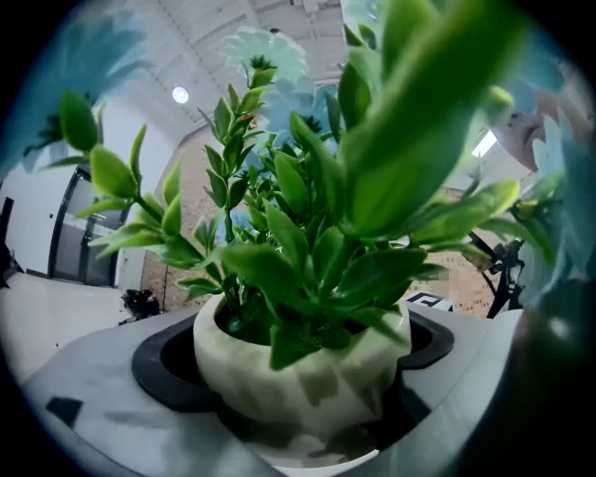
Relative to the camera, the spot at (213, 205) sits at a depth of 2.1 metres.
